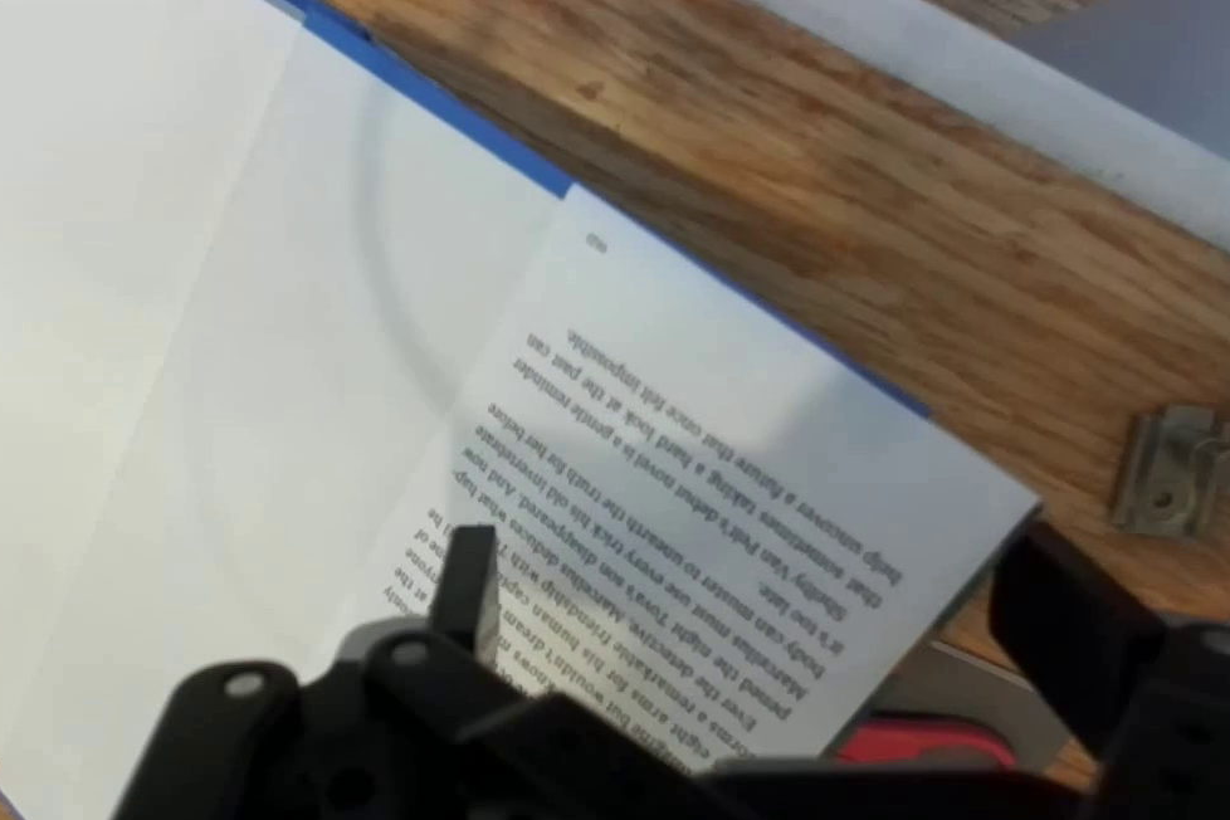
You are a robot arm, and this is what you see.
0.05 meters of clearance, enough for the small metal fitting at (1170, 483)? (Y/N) Y
